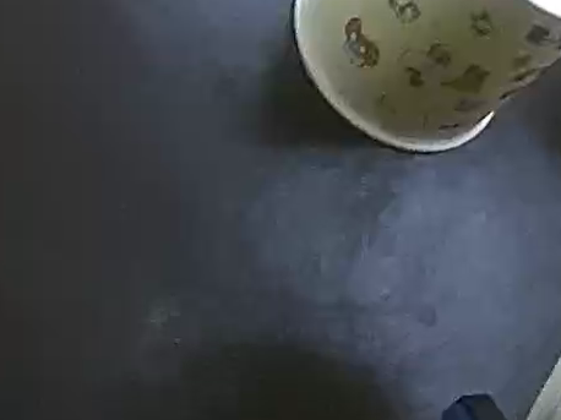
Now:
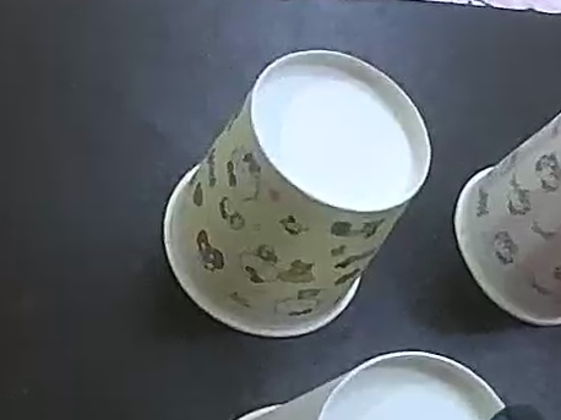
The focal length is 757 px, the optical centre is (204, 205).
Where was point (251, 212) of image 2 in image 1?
[432, 3]
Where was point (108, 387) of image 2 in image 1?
[227, 196]
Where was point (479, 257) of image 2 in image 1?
out of view
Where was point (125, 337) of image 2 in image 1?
[248, 137]
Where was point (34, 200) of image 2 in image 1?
out of view
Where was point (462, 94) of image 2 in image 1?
out of view
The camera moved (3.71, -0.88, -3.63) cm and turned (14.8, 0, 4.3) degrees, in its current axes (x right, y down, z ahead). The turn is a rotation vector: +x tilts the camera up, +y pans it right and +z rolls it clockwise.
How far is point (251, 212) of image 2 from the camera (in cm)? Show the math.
Same point in image 1: (432, 3)
Lens distortion: too large to triangulate
Depth by eye ≈ 20.6 cm
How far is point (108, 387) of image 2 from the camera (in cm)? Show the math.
Same point in image 1: (227, 196)
Lens distortion: small
Without the rotation = (227, 196) rotated by (-14.8, 0, -4.3) degrees = (234, 393)
Disparity in x = 234 − 108 = 126 px
Pixels from centre = 234 − 204 = 30 px
Depth = (focal length × move right − pixels from centre × move ahead) / disparity = (757 × 3.71 − 30 × (-3.63)) / 126 = (2808.47 − (-108.9)) / 126 = 2917.37 / 126 = 23.2 cm
